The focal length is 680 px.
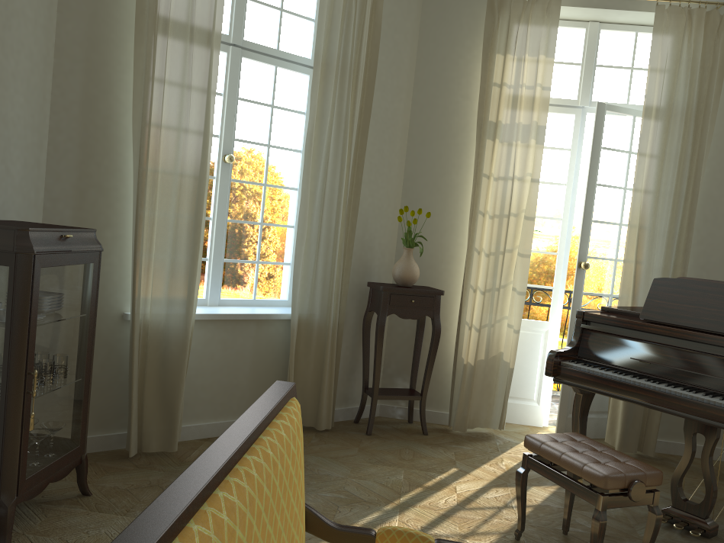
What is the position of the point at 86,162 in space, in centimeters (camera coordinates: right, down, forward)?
(-159, -63, 391)

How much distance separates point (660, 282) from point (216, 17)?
3101mm

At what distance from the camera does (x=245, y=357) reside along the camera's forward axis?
15.5 ft

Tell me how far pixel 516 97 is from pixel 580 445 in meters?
2.84

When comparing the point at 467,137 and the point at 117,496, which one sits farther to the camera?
the point at 467,137

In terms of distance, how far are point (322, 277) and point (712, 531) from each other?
9.40 feet

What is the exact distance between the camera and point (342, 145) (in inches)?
190

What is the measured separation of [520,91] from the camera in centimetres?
517

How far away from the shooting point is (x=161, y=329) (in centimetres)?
413

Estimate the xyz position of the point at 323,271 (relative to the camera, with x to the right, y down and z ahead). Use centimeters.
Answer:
(-27, 0, 486)

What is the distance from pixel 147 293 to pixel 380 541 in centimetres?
272

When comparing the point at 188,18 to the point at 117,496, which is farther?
the point at 188,18

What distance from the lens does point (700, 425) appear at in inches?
152

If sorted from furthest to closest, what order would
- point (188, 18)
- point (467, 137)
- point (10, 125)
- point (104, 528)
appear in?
point (467, 137) → point (188, 18) → point (10, 125) → point (104, 528)

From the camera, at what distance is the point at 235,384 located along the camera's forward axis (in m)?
4.71

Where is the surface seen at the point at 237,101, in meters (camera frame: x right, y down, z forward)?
(-0.88, -1.20, 4.80)

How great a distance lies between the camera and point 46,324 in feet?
9.69

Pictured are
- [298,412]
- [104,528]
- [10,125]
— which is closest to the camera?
[298,412]

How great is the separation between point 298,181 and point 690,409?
311 cm

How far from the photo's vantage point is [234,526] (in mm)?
1110

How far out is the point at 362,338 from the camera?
5.38 metres

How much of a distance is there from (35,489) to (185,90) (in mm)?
2343

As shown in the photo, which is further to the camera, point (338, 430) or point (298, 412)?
point (338, 430)
